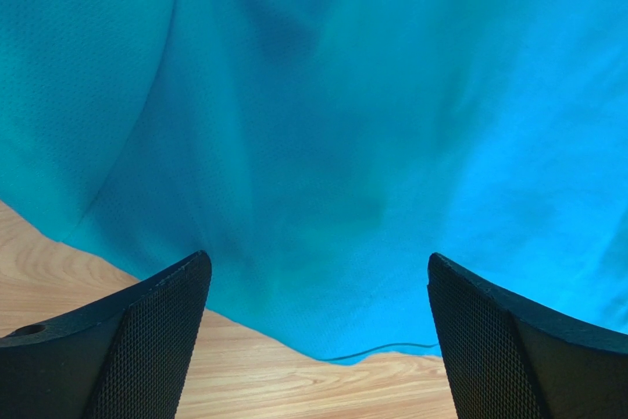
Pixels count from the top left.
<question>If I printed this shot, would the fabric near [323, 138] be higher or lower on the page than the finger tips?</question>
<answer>higher</answer>
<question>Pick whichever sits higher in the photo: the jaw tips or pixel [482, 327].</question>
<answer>the jaw tips</answer>
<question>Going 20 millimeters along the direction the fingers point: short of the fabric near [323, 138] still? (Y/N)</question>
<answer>Y</answer>
